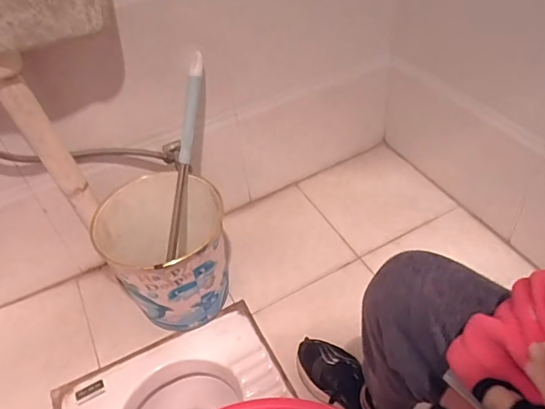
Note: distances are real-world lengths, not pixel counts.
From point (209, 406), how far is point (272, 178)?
61.5 centimetres

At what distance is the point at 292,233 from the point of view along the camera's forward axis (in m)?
1.18

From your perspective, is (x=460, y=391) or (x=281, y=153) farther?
(x=281, y=153)

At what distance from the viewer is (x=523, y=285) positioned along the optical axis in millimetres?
381

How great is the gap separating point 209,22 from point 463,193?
754mm

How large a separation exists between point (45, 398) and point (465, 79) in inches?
44.83

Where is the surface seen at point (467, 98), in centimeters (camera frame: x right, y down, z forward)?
(45.3, -24.7, 105.9)

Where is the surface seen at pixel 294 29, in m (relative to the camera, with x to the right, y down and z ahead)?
(0.049, -0.385, 1.003)

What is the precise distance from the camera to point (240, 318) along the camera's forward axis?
102.4cm

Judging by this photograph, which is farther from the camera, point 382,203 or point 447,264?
point 382,203

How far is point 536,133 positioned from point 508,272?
360mm

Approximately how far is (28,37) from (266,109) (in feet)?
1.85

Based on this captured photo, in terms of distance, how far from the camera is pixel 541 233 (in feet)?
3.18

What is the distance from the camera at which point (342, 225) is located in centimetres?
119.5

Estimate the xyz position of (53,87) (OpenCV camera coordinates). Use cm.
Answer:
(-39.6, -21.2, 82.3)

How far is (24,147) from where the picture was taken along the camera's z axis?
34.18 inches

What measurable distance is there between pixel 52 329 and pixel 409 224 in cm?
90.2

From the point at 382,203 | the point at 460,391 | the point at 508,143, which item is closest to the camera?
the point at 460,391

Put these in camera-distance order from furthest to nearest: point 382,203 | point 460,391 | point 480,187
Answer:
point 382,203
point 480,187
point 460,391

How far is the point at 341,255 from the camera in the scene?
3.713 ft

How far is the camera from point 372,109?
1.30m

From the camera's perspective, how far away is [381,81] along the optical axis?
48.24 inches

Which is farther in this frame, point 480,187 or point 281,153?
point 281,153
